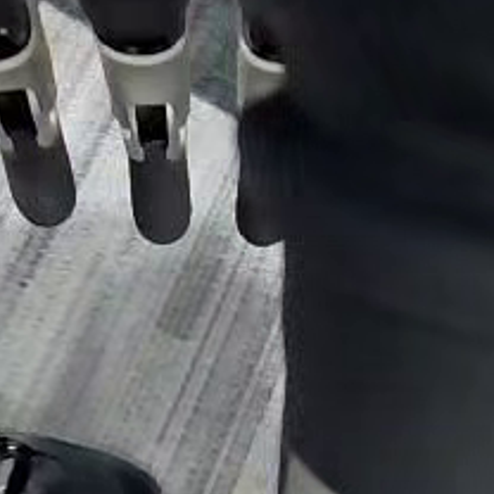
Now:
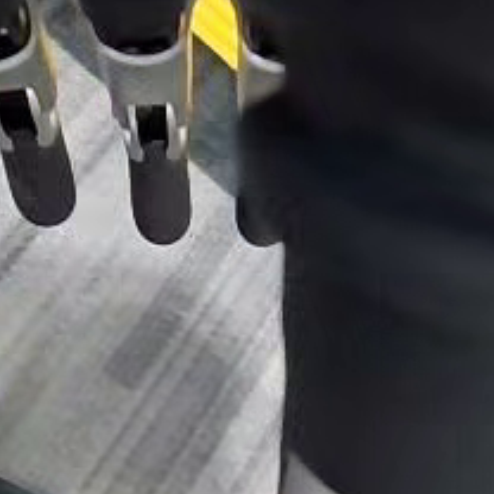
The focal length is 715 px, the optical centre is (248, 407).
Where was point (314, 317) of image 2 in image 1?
on the gripper
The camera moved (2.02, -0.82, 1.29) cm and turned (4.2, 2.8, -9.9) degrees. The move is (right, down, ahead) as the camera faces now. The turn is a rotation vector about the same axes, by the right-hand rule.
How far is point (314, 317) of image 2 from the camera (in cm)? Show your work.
Same point in image 1: it moves with the camera, so can't triangulate
Depth ~ 6.6 cm
